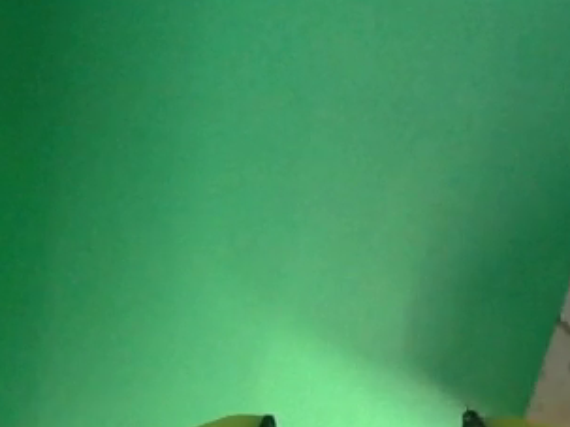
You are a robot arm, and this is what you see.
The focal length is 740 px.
How far are point (505, 2) and point (0, 345) from each other? Use millimetres. Use a full sentence.
=> The distance of point (505, 2) from point (0, 345) is about 91 mm.
From where this photo was taken, how far away is point (142, 283)? Use millimetres. Use a full sentence.
=> Looking through the camera, point (142, 283) is about 116 mm away.
How much distance separates the camera from point (471, 358)? Use millimetres. Use a full sentence.
=> From where the picture was taken, point (471, 358) is about 97 mm away.
Identify the one closer to the camera: point (505, 2) or point (89, 386). Use a full sentence.
=> Of point (505, 2) and point (89, 386), nearest the camera position is point (505, 2).
dist point (471, 358) to point (132, 63)? Use millimetres. Use a full sentence.
=> The 3D distance between point (471, 358) and point (132, 63) comes to 63 mm.
Length of the straight line joining point (89, 386) and point (183, 224)? Use millimetres. Use a full sentence.
=> Taking depth into account, point (89, 386) and point (183, 224) are 32 mm apart.
What distance is point (0, 345) from the camera at? Use millimetres. Use a full sentence.
=> Point (0, 345) lies at roughly 120 mm from the camera.
Say the depth of point (183, 224). Use millimetres. Use a full sentence.
=> The distance from the camera to point (183, 224) is 113 mm.
